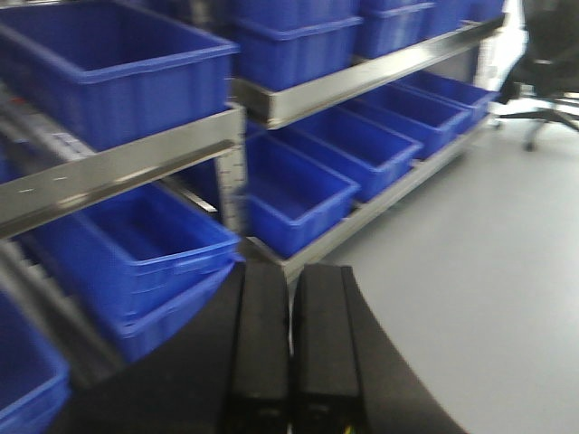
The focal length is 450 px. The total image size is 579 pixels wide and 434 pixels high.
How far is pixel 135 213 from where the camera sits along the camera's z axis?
1345 mm

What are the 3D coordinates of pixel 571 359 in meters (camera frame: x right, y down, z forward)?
(0.847, 0.471, 1.300)

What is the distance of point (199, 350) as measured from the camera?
83 millimetres

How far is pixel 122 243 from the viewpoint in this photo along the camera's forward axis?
1309 millimetres

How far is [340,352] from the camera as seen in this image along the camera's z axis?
8.5 cm

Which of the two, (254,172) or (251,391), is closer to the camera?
(251,391)

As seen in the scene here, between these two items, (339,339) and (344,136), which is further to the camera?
(344,136)

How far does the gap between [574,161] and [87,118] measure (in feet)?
6.985

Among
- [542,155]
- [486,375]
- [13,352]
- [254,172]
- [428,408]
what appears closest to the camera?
[428,408]

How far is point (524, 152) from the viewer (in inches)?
102.12

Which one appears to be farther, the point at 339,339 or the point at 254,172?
the point at 254,172

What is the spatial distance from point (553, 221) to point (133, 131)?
1921mm

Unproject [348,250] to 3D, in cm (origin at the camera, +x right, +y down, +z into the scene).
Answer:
(28.2, 21.7, 180.6)

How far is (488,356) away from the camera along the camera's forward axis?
1425 millimetres

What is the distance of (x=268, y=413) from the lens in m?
0.076

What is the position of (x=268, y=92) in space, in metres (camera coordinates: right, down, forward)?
(-0.028, -0.271, 1.155)

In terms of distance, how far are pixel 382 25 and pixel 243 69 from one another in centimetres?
44.4

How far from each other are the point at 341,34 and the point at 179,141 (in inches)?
21.77

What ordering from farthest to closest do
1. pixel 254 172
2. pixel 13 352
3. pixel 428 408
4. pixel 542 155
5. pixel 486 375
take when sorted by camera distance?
1. pixel 542 155
2. pixel 254 172
3. pixel 486 375
4. pixel 13 352
5. pixel 428 408

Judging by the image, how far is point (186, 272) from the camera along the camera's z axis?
3.232ft

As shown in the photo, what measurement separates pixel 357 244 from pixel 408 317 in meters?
0.381

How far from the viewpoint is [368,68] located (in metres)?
1.450

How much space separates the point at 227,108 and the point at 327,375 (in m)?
0.998
